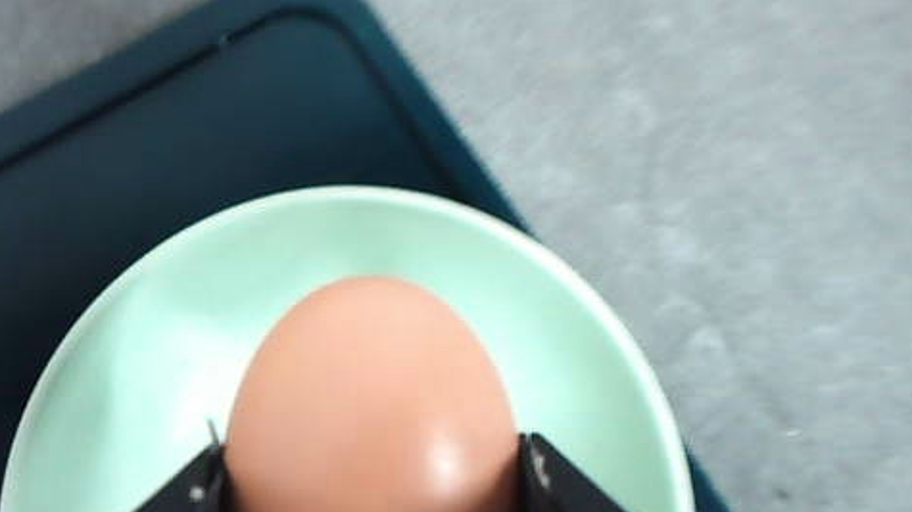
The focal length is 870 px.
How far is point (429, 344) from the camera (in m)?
0.117
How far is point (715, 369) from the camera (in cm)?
25.1
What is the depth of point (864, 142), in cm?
27.0
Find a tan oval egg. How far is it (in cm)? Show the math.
Position in the image: (371, 449)
Edges: (233, 490), (515, 490)
Size in pixels = 515 - 233 = 282 px
Actual size: about 3.7 cm
Distance = focal length * actual size / size in pixels = 870 * 3.7 / 282 = 11.4 cm
